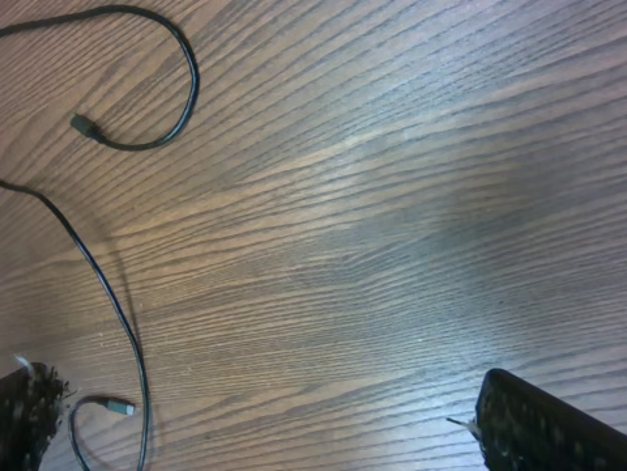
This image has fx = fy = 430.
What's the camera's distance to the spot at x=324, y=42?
Around 26.2 centimetres.
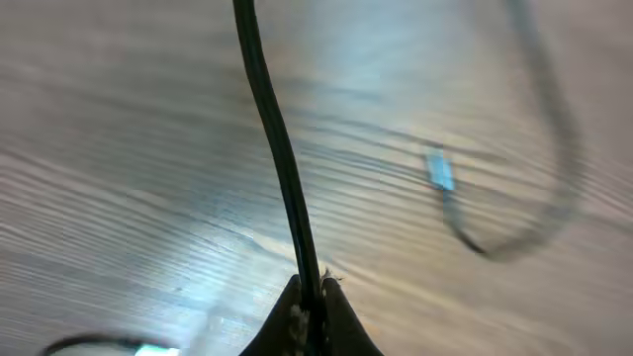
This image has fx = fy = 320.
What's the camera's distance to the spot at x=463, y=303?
Around 27.3 centimetres.
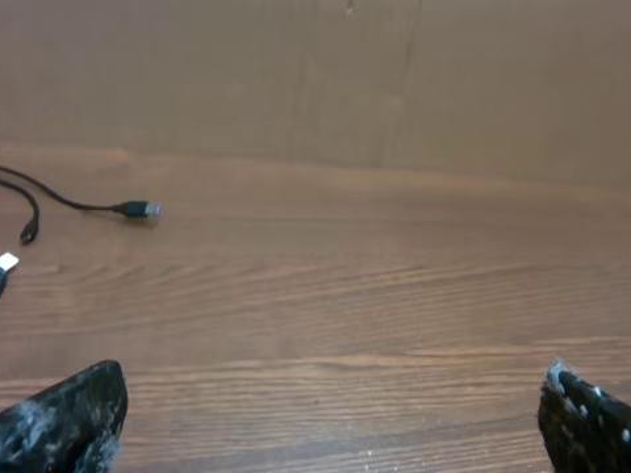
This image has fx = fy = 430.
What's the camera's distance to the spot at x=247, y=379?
Around 32.7 centimetres.
